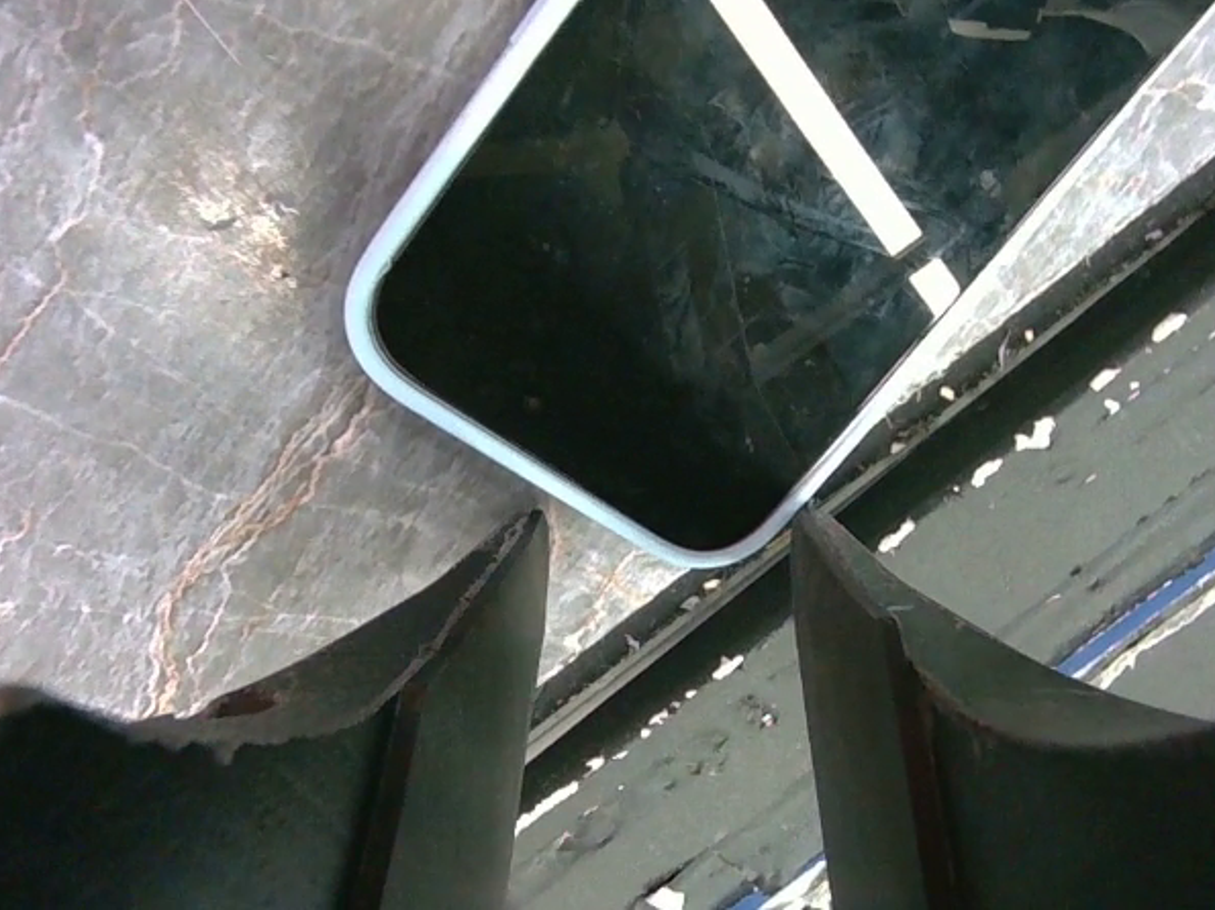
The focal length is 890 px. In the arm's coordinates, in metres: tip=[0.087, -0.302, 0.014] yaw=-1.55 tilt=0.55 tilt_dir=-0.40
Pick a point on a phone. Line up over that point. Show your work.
Phone: at (734, 170)
Spot straight below the gripper: (669, 532)
Gap right in the picture ≈ 0.007 m
Gap up in the picture ≈ 0.060 m
Picture right, in the arm's axes = (cos(yaw), sin(yaw)) = (cos(-1.55), sin(-1.55)) = (0.021, -1.000)
Picture up, in the arm's axes = (-sin(yaw), cos(yaw)) = (1.000, 0.021)
Move = gap right × picture right + gap up × picture up = 0.007 × (0.021, -1.000) + 0.060 × (1.000, 0.021) = (0.060, -0.006) m
Target = tip + move = (0.087, -0.302) + (0.060, -0.006) = (0.147, -0.308) m
Distance to move = √(0.060² + (-0.006)²) = 0.060 m
Lined up before moving (within 0.02 m)? 0.060 ≥ 0.02, so no
